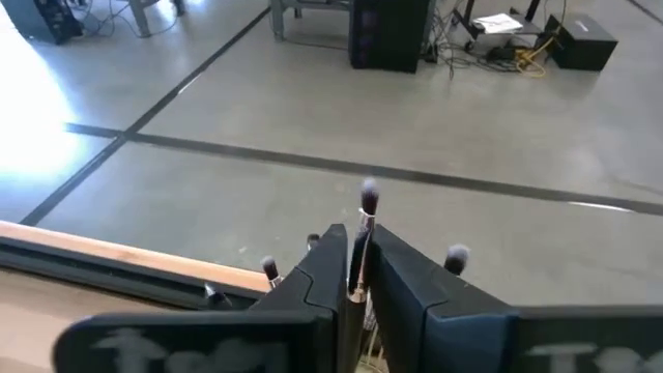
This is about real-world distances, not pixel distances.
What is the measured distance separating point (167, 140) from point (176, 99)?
1.332 ft

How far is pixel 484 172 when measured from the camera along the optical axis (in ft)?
5.28

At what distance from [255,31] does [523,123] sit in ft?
7.19

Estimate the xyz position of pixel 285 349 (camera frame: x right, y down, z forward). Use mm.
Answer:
(-4, 17, 34)

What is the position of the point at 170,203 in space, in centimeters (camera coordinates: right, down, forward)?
(-68.9, 8.7, 145.6)

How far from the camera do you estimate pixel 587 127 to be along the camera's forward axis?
1.87 m

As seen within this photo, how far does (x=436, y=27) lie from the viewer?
8.369 ft

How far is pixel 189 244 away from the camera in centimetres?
130.6

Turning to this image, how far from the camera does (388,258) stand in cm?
8.1

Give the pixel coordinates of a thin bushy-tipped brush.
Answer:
(367, 211)

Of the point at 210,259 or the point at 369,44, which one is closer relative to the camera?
the point at 210,259

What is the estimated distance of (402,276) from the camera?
0.07m

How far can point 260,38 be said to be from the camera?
2.74 meters

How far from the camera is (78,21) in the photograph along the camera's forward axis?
2762 mm

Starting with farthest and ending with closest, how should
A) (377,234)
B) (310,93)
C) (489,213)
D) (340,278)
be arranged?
1. (310,93)
2. (489,213)
3. (377,234)
4. (340,278)

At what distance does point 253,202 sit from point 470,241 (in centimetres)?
91.2

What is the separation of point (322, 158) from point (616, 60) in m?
2.45

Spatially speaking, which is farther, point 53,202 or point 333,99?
point 333,99
